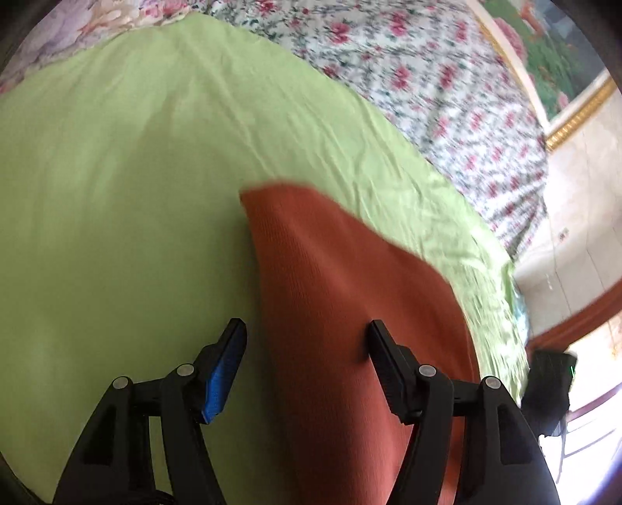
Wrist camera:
Estimate the distance from the camera to point 217,255. Reply in plain English.
The camera depth at point 217,255 is 12.9 cm.
Find the distance between point 135,227 and the camera. Reply in plain English.
The estimated depth of point 135,227 from the camera is 10.3 cm.
what's the gap in depth from point 294,281 to point 207,98
Reply in plain English.
From the camera, point 207,98 is more distant than point 294,281 by 7.0 cm.
What is the direct line distance between point 294,281 and point 204,349? Reply in plain English.
Straight-line distance, point 294,281 to point 204,349: 5.1 cm.
How far back is point 467,256 relative to point 294,423, as seen by the camera? Reply in plain English.
The extra depth of point 467,256 over point 294,423 is 34.6 cm.
Give an estimate of the distance between point 135,227 and point 467,256. Reply in plain English.
The real-world distance between point 135,227 and point 467,256 is approximately 54.9 cm.
Determine whether point 204,349 is located at a distance greater than 21 cm from the camera. Yes or no?
No.
